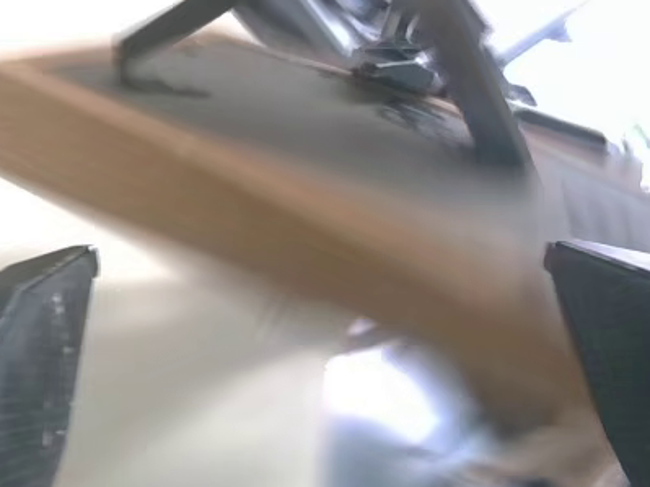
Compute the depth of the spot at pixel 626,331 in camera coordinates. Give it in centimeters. 8.6 cm
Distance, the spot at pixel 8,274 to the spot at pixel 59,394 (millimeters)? 17 mm
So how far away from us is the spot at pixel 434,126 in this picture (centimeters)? 20.1 cm
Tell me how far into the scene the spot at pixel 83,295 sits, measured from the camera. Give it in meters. 0.094 m
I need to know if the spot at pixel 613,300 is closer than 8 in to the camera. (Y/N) Y
